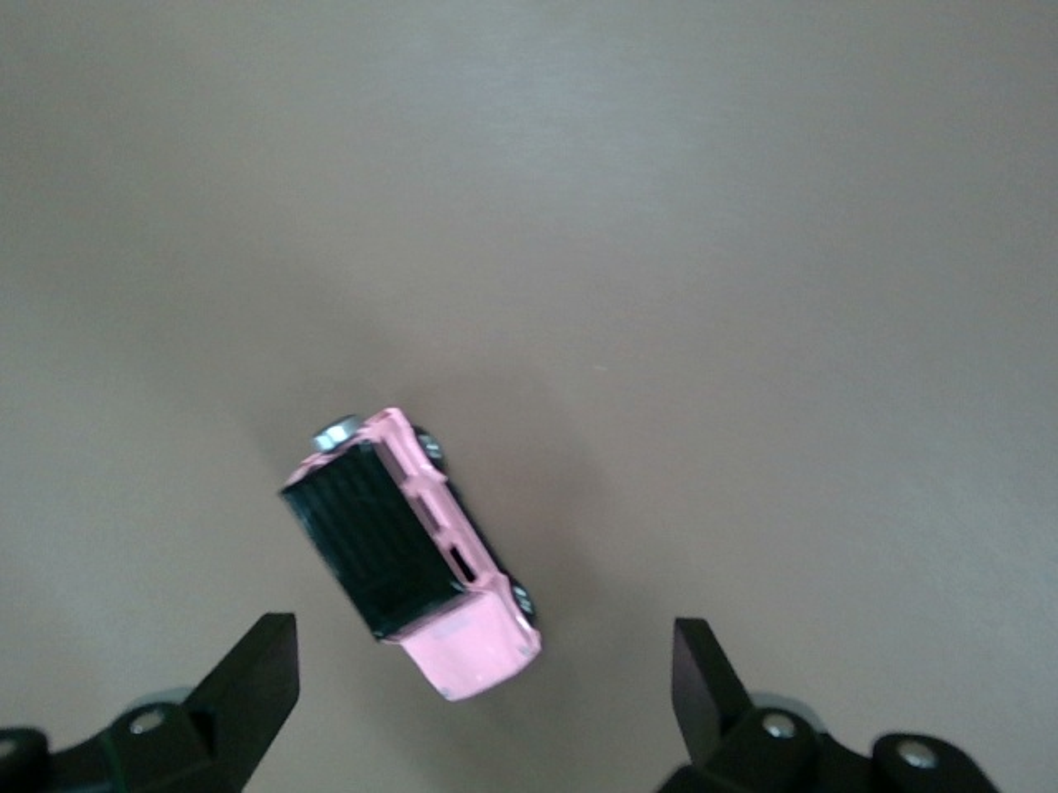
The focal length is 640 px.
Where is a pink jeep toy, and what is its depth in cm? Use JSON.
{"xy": [381, 511], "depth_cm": 24.0}
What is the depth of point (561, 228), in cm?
27.7
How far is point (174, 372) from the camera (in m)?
0.293
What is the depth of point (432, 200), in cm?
27.8
